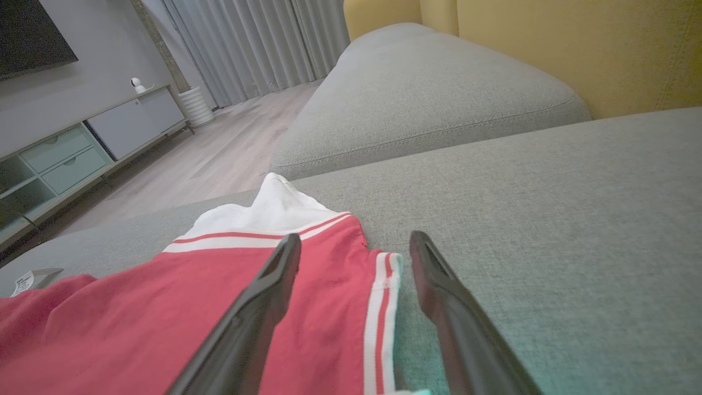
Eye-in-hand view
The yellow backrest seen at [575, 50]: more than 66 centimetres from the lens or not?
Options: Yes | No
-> No
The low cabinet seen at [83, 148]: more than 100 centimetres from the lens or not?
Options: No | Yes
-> Yes
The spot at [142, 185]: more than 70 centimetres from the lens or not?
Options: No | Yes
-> Yes
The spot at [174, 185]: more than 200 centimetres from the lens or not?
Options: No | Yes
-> No
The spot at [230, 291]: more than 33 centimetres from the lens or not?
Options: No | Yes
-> No
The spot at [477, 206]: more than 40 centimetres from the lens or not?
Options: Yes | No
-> No
